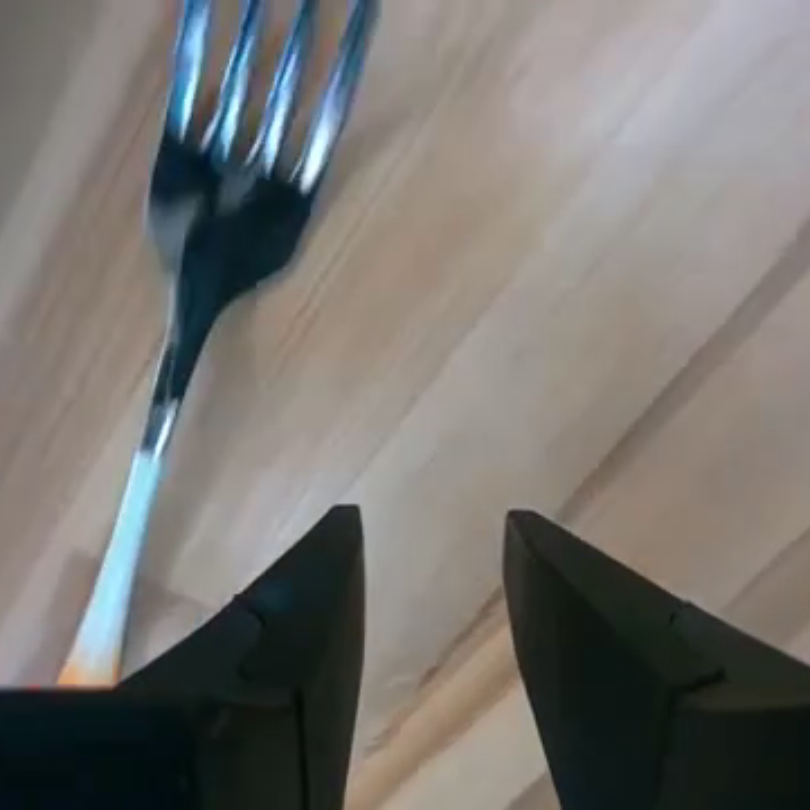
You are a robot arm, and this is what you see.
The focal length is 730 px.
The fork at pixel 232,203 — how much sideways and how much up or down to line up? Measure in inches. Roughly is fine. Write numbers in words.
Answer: Left: one inch; up: two inches.
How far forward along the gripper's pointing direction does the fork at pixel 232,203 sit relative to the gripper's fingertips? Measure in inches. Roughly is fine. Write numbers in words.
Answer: One inch.
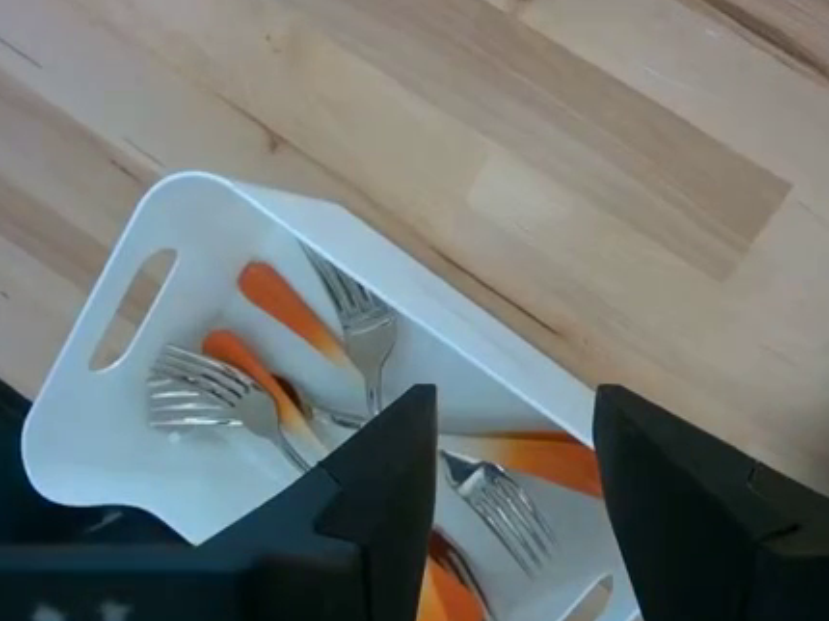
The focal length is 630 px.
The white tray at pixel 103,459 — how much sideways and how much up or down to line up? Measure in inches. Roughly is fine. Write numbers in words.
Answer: Left: six inches; down: three inches.
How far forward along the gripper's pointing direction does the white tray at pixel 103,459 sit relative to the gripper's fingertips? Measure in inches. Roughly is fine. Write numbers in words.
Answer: Four inches.
